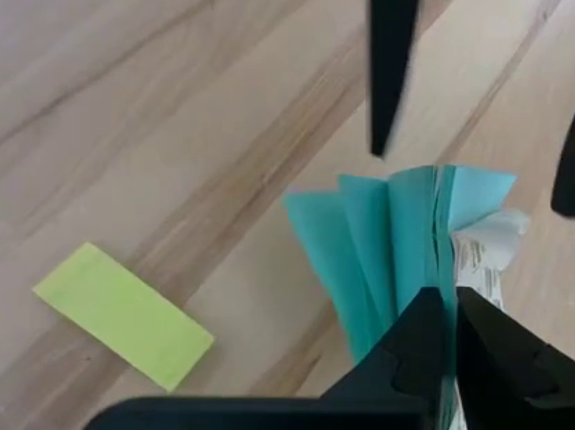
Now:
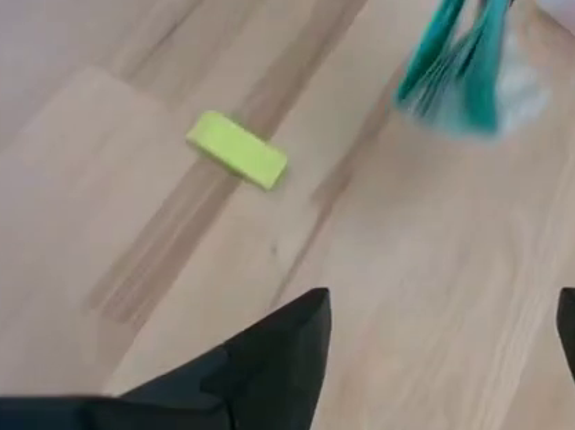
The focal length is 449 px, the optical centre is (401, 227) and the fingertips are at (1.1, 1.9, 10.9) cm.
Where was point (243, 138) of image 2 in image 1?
[140, 298]
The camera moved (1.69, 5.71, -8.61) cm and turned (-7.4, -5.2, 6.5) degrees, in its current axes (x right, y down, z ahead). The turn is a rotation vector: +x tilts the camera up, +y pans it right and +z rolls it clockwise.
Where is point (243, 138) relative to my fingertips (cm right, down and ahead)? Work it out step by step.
Match in image 1: (140, 298)
Lens distortion: small
Corrected for the turn = (140, 298) rotated by (7.4, 5.2, -6.5) degrees = (201, 263)
Parallax in y = 263 - 138 = 125 px
Pixels from centre = 263 - 227 = 36 px
Depth = (focal length * move down - pixels from centre * move ahead) / parallax = (449 * 5.71 - 36 * (-8.61)) / 125 = (2563.79 - (-309.96)) / 125 = 2873.75 / 125 = 23.0 cm
Right of the camera = (x - centre x) * depth / focal length = (243 - 401) * 23.0 / 449 = -8.1 cm
Down from the camera = (y - centre y) * depth / focal length = (138 - 227) * 23.0 / 449 = -4.6 cm
From the fingertips = (right, down, depth) - fingertips = (-8.1, -4.6, 23.0) - (1.1, 1.9, 10.9) = (-9.2, -6.5, 12.1) cm
Would closing now pinch that exact spot? no
